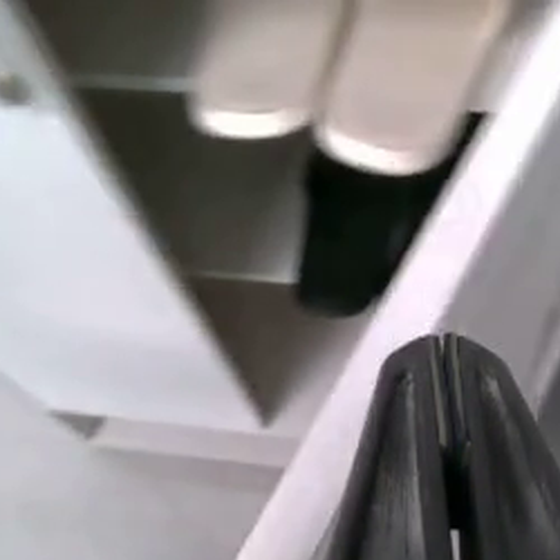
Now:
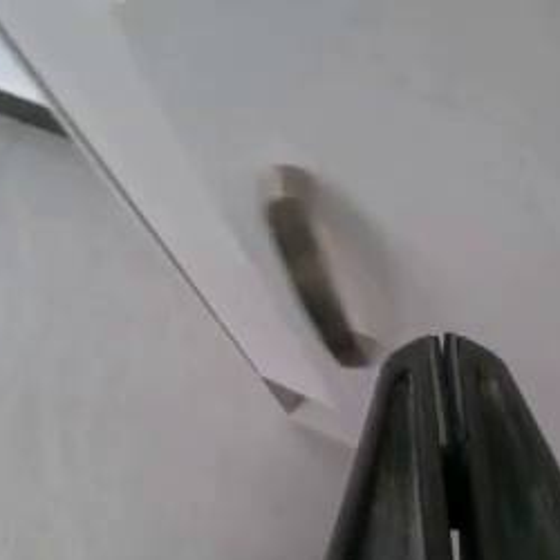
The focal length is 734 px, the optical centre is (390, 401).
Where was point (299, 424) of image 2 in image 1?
[105, 447]
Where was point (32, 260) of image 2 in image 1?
out of view
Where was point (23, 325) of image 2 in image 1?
out of view
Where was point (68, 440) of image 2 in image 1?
out of view
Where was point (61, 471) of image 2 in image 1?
out of view
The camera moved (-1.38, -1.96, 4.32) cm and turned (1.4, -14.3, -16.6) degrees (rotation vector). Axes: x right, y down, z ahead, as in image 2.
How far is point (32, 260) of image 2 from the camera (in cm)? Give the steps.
Match in image 1: out of view, so can't triangulate
Depth by eye ≈ 112.1 cm
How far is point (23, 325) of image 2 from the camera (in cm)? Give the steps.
Match in image 1: out of view, so can't triangulate
Depth by eye ≈ 108.8 cm
